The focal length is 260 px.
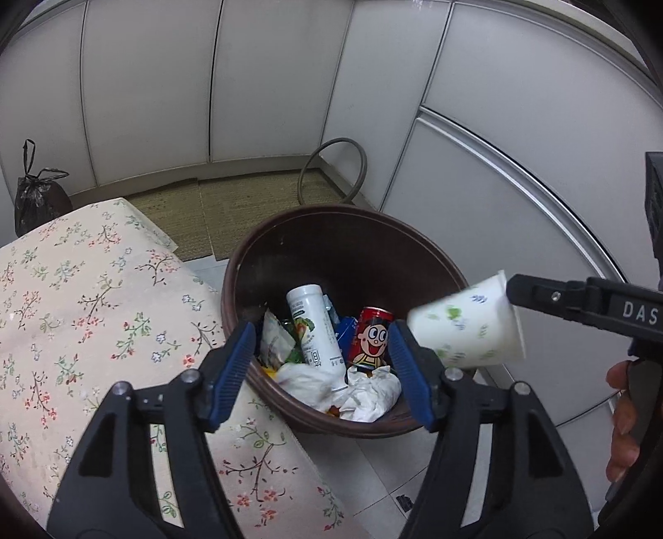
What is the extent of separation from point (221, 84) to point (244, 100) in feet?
0.303

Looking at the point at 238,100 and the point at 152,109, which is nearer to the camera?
the point at 152,109

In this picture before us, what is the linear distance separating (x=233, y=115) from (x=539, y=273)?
2.768ft

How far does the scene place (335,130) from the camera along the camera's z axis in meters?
0.768

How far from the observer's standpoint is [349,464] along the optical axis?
353 mm

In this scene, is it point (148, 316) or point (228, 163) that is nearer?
point (148, 316)

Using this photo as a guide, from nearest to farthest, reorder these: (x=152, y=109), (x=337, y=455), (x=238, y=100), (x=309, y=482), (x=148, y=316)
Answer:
(x=309, y=482), (x=148, y=316), (x=337, y=455), (x=152, y=109), (x=238, y=100)

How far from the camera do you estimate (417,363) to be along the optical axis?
0.082 metres

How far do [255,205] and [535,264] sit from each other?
72.4cm

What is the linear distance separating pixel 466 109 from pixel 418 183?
8.39 inches

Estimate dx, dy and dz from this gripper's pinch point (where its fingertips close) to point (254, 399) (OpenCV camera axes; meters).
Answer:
(-0.048, 0.064, 0.033)

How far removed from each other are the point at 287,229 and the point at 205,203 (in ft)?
1.760

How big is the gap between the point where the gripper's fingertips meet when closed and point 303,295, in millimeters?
176

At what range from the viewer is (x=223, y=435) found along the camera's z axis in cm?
13.8

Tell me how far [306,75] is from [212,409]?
842 mm

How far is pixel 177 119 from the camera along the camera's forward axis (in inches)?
21.88

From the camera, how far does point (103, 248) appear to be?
0.211 meters

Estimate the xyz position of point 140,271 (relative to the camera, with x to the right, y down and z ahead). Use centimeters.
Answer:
(-18.0, 0.7, 20.8)

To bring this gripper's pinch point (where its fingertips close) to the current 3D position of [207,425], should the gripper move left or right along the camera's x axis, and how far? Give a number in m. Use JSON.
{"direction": "left", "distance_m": 0.034}

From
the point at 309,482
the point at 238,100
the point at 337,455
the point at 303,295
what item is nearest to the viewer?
the point at 309,482

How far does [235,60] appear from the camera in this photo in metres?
0.503

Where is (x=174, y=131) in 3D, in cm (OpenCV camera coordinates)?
(-42.6, -38.7, 57.9)

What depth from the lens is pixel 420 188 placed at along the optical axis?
53.2cm

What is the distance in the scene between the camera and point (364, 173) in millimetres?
680

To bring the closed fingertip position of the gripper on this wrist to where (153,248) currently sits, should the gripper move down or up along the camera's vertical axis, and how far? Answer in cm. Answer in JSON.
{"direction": "up", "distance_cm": 5.1}

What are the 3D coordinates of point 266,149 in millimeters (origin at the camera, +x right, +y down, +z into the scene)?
(-182, -383, 776)
